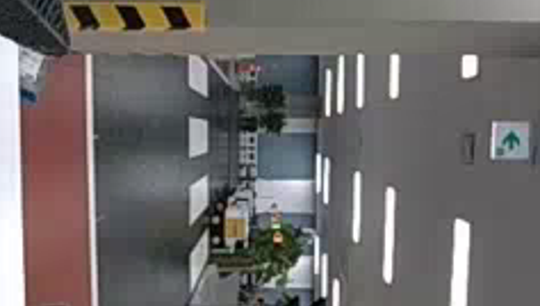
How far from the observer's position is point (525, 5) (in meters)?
2.021

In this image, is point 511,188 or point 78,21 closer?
point 78,21

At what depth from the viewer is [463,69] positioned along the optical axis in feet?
13.684

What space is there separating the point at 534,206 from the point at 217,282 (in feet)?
22.559

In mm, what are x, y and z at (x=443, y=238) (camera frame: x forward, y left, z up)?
(4588, -1618, -803)

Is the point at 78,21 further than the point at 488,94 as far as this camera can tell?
No

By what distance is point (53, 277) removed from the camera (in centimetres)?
245.4

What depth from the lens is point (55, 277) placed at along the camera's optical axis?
247.5 cm

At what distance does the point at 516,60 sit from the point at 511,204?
3.131ft

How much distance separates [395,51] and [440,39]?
351 millimetres

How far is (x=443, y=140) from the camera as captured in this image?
4664 mm

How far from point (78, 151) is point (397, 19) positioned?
6.100ft

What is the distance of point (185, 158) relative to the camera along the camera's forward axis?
6526 mm

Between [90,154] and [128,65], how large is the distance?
1.099 metres

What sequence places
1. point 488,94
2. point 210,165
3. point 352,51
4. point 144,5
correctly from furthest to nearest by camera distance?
point 210,165 > point 488,94 > point 352,51 > point 144,5

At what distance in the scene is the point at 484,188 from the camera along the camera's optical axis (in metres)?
3.738

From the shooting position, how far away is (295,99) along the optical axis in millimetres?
13751

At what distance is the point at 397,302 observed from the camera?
6.100 meters

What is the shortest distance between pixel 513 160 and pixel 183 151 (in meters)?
4.142

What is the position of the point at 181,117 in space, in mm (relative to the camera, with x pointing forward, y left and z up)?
(6264, 1122, 439)

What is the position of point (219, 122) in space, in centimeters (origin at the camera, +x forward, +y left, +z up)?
(1088.8, 110.0, 66.2)

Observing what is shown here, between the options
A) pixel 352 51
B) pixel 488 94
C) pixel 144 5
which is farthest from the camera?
pixel 488 94

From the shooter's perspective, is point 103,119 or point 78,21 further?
point 103,119
